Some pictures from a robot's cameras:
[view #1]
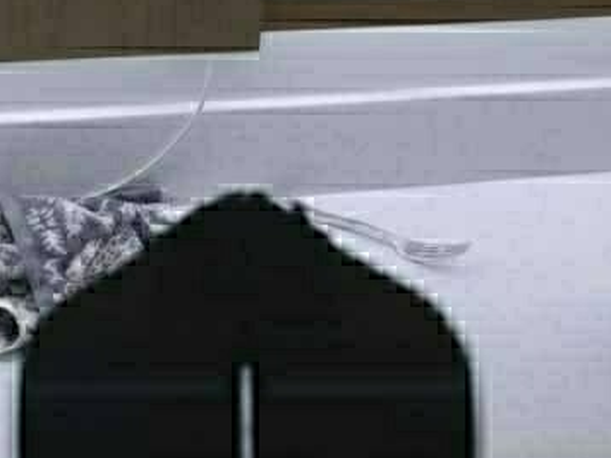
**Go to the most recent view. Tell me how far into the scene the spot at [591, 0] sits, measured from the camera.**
roughly 0.590 metres

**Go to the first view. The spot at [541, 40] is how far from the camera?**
roughly 0.992 metres

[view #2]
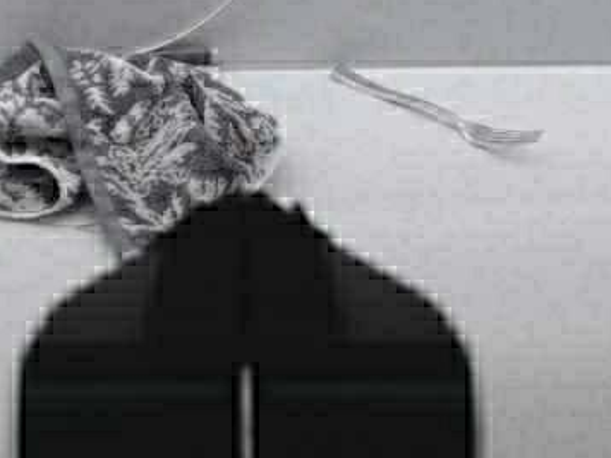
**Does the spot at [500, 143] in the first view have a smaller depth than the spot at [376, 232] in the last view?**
no

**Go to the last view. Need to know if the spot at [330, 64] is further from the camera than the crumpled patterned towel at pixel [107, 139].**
yes

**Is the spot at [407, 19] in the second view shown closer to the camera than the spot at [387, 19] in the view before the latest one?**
no

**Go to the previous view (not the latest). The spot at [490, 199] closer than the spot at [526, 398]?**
no

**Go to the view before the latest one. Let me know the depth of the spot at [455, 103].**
roughly 0.986 metres

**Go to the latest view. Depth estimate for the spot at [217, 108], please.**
roughly 0.786 metres

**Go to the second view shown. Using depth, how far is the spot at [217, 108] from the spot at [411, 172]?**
roughly 0.152 metres

